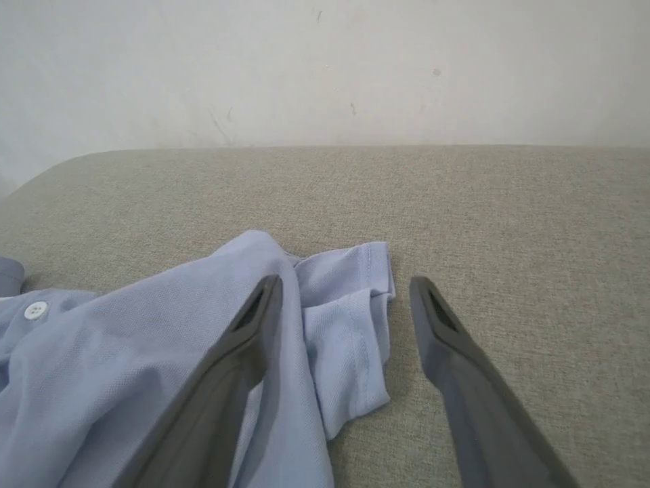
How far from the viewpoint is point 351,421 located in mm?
179

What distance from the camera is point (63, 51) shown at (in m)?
0.61

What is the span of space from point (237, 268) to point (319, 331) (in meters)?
0.06

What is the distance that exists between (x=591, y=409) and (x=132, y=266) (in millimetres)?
340

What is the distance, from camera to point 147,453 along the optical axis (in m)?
0.06

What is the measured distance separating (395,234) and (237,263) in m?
0.13

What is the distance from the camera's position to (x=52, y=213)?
41.6 centimetres

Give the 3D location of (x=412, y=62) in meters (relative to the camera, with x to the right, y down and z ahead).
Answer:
(0.117, -0.243, 0.439)

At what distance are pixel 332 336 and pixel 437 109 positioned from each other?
408 mm

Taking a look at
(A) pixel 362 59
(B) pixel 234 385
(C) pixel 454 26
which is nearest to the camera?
(B) pixel 234 385

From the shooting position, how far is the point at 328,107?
527mm

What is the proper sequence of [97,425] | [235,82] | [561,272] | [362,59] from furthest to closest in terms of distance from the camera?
[235,82]
[362,59]
[561,272]
[97,425]

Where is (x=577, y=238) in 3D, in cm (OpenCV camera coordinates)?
(18.6, -0.4, 23.3)

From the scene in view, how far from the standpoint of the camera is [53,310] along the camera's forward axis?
200 mm

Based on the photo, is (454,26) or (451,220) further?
(454,26)

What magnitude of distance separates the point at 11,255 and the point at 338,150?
378mm

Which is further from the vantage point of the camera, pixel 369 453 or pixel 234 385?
pixel 369 453

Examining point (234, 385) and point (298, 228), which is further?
point (298, 228)

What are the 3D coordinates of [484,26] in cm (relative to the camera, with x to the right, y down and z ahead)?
(19.1, -26.1, 38.2)

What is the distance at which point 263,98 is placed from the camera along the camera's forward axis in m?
0.56

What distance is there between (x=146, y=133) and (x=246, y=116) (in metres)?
0.25

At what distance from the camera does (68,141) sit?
0.80m

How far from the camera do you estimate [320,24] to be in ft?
1.45
